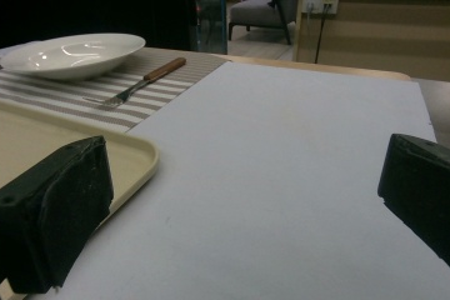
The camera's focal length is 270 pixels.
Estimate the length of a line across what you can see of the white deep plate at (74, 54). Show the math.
Physical size ≈ 18.9 cm
Edges: (2, 65), (137, 50)
Apparent size = √((137 − 2)² + (65 − 50)²) = 136 px
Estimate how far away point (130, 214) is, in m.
0.192
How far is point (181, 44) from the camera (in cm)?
159.2
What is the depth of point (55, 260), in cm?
6.2
